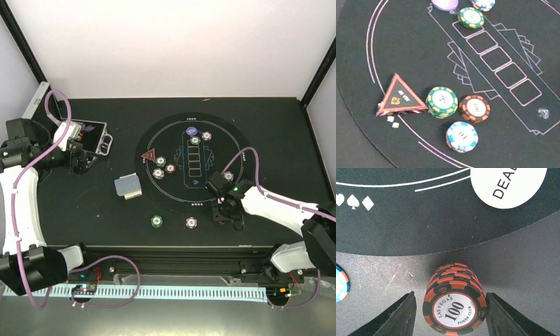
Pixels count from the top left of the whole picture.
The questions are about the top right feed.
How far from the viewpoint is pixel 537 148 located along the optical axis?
453mm

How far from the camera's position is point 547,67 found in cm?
54.8

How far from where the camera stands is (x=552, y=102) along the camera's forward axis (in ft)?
1.672

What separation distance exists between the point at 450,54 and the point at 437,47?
21 mm

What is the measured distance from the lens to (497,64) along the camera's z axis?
521 millimetres

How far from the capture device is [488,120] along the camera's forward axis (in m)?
0.457

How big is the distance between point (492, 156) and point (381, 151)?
5.77 inches

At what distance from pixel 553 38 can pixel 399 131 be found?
33.5 cm

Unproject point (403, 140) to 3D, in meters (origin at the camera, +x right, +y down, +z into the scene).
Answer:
(-0.057, 0.071, 0.405)

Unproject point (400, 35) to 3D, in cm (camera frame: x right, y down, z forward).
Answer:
(-7.1, -7.1, 49.9)

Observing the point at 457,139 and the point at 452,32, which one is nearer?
the point at 457,139

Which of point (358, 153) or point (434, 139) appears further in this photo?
point (434, 139)

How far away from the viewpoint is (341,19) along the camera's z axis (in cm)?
48.6

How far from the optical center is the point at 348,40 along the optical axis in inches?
18.44

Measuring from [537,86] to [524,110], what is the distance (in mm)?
56

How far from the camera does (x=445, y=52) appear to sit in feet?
1.655

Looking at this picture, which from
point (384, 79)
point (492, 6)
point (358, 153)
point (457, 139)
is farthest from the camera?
point (492, 6)

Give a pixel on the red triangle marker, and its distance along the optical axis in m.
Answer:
(400, 95), 0.428 m
